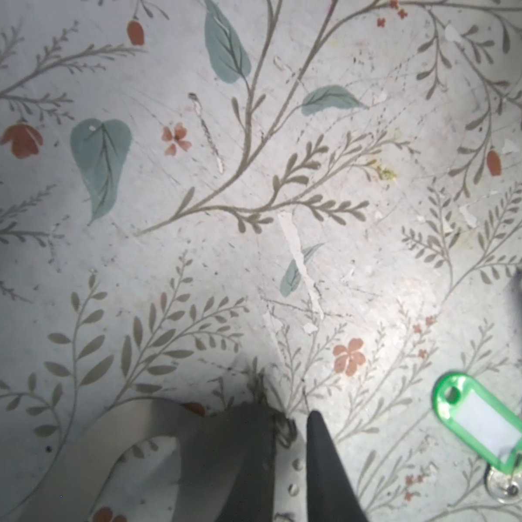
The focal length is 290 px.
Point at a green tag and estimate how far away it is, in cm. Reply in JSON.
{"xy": [473, 414], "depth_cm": 12.4}
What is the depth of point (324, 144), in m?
0.12
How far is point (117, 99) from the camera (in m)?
0.10
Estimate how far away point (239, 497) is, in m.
0.06
